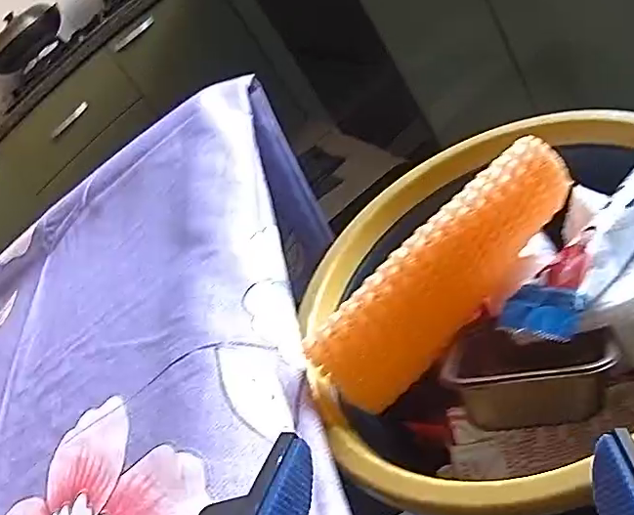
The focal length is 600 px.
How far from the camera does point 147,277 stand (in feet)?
1.16

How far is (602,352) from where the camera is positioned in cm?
20.4

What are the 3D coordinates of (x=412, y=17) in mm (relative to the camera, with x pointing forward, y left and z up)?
(960, -148, 411)

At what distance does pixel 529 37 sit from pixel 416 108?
526 mm

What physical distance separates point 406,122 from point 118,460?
4.006 ft

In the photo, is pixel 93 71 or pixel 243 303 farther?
pixel 93 71

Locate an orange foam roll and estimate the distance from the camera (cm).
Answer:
(442, 272), 24.7 cm

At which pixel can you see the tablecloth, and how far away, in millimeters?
(107, 400), 287 millimeters

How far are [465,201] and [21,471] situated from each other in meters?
0.28

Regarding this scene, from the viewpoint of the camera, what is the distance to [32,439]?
1.018ft

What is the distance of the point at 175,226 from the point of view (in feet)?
1.23

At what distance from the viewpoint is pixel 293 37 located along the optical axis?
159.0cm

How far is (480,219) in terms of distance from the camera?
24.6 cm

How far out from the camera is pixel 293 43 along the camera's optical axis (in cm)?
160.2

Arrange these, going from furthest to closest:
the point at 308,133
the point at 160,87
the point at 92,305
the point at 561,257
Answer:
the point at 308,133 → the point at 160,87 → the point at 92,305 → the point at 561,257

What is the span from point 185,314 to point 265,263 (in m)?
0.05

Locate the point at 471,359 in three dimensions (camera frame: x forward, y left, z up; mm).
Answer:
(230, -61, -40)

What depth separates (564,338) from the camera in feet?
0.68

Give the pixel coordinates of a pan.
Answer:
(26,33)

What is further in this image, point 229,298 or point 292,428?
point 229,298
